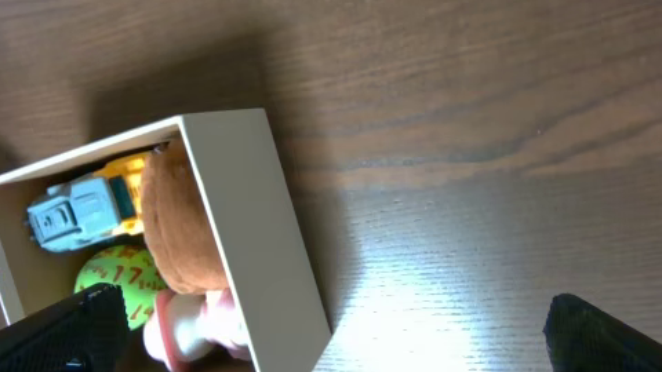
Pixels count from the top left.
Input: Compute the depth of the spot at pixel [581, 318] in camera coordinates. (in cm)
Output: 8.5 cm
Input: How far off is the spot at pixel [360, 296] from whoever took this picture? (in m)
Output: 0.340 m
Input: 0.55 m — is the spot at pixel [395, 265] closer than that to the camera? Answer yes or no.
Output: Yes
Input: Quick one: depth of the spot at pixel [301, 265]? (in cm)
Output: 33.1 cm
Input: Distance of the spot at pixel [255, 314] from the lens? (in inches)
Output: 10.3 in
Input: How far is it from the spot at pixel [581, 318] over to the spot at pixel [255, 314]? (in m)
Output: 0.204 m
